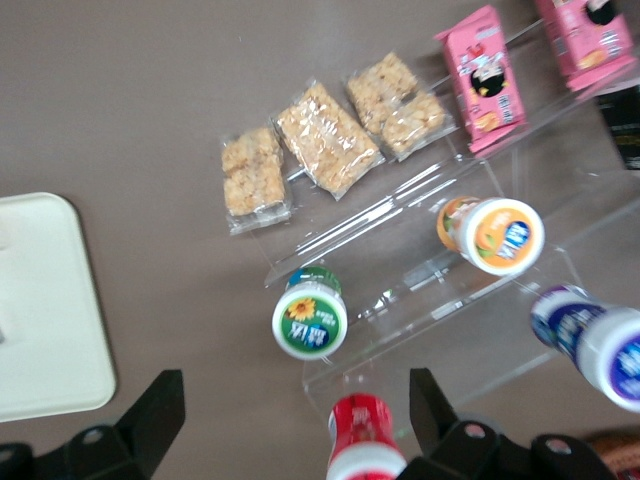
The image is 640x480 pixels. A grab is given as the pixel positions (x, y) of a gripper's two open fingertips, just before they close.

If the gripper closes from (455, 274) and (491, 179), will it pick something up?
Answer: Yes

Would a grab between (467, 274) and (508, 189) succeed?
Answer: Yes

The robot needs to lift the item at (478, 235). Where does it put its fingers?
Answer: [[473, 279], [504, 186]]

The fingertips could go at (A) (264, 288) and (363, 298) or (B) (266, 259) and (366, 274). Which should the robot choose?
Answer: A

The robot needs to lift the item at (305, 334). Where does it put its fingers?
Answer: [[266, 303], [358, 319]]

